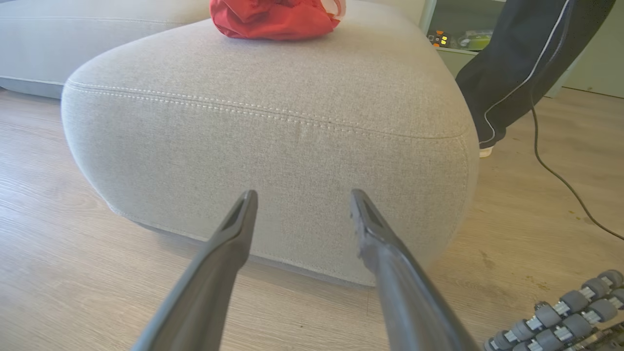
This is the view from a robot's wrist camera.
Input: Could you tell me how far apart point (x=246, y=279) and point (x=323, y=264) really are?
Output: Approximately 19.4 cm
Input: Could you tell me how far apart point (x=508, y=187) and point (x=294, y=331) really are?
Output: Approximately 72.7 cm
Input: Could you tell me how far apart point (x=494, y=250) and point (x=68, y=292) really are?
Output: Approximately 85.3 cm
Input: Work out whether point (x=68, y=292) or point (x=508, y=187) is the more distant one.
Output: Point (x=508, y=187)
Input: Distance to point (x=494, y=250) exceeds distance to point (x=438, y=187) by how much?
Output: Approximately 29.5 cm
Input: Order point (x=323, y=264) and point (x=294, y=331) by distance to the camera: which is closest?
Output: Point (x=323, y=264)
